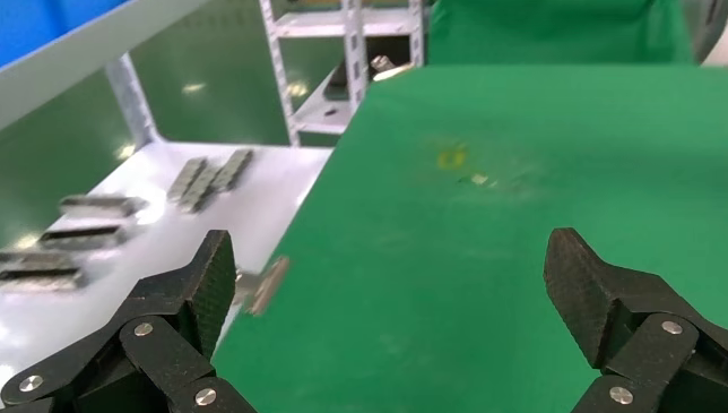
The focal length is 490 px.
The estimated depth of the spot at pixel (560, 130) from the camera is 25.6 inches.
The estimated depth of the spot at pixel (295, 135) from the camera is 64.7 inches.
The estimated depth of the spot at pixel (469, 127) from the camera is 26.7 inches.
The estimated depth of the spot at pixel (395, 274) from the camera is 18.4 inches.
The estimated depth of the spot at pixel (71, 278) from the camera is 25.5 inches.
The estimated depth of the spot at pixel (165, 225) from the camera is 29.2 inches.
Along the camera's viewing axis, the spot at pixel (184, 321) is 4.6 inches out.
